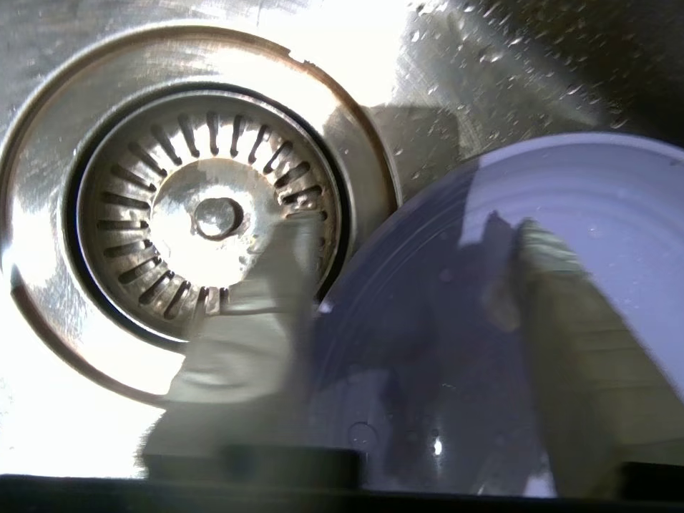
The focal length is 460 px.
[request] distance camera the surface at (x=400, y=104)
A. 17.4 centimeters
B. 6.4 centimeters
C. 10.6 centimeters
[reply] A
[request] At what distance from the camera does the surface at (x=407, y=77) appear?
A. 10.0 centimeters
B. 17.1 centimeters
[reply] B
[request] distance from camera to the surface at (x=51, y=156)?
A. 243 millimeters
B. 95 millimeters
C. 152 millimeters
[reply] C
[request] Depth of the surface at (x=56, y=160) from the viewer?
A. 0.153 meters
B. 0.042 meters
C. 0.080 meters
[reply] A
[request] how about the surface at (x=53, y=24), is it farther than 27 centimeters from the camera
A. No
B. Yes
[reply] A
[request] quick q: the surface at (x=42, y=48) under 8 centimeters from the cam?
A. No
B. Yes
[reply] A
